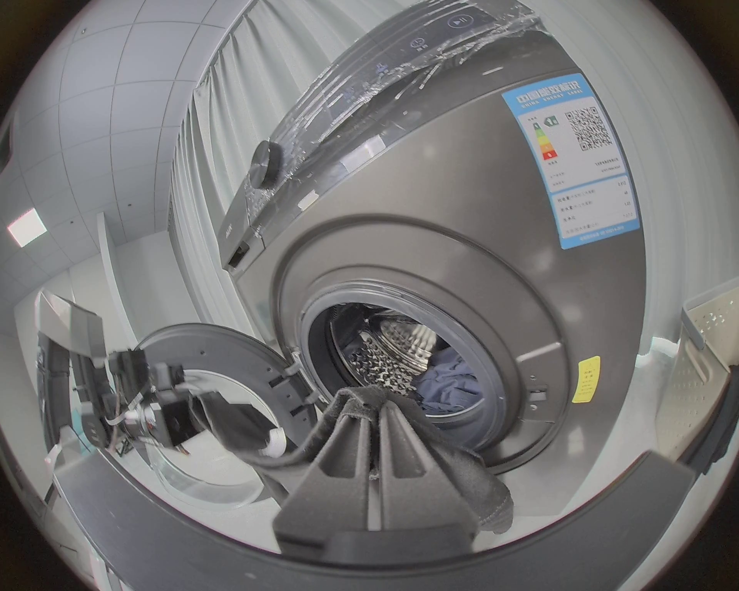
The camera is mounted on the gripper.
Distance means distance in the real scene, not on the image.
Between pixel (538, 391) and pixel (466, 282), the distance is 13.3 cm.
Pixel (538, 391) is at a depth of 14.5 cm.
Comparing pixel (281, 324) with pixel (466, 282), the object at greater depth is pixel (281, 324).
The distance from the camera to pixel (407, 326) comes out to 58.2 cm.
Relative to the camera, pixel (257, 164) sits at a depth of 19.6 cm.
